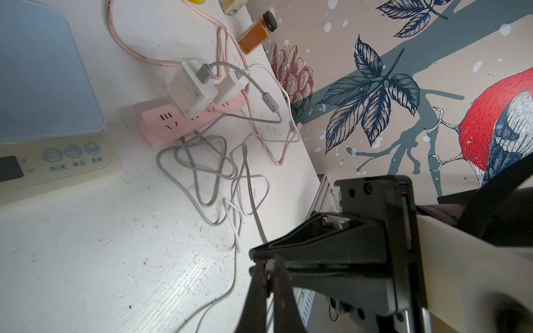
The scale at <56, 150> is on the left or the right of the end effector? Left.
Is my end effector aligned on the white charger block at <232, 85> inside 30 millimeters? No.
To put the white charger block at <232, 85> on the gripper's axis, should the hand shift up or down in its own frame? Up.
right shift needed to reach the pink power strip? No.
